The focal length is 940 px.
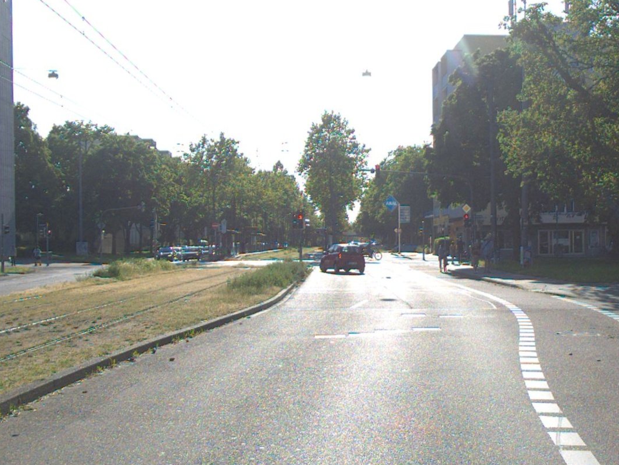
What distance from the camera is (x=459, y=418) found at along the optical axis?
27.6 ft

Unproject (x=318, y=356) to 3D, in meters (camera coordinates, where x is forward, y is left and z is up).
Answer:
(12.97, -0.13, -1.62)

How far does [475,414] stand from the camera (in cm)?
876

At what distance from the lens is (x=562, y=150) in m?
37.1

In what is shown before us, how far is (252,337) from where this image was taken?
1599 centimetres

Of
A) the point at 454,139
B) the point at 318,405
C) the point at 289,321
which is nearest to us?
the point at 318,405

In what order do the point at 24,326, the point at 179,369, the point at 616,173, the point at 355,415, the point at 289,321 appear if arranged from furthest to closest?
the point at 616,173 → the point at 289,321 → the point at 24,326 → the point at 179,369 → the point at 355,415

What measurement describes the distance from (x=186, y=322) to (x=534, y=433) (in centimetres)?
1038

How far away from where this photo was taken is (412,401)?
921 cm

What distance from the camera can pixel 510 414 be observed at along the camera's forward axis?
333 inches

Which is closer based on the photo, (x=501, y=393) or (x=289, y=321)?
(x=501, y=393)

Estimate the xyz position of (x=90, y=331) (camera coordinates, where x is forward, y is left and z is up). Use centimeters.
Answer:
(1606, 362, -158)

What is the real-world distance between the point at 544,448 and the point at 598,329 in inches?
406

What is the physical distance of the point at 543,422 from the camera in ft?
27.2

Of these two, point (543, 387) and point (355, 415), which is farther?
point (543, 387)

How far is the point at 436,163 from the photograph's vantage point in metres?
60.2

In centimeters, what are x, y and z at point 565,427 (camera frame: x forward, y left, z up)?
(799, -223, -162)

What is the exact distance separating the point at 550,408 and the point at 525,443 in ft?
5.84

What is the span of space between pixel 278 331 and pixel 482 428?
30.6ft

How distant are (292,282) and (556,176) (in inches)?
468

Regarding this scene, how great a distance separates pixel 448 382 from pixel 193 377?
2.97 m

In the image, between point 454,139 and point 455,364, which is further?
point 454,139

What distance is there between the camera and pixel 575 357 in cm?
1268
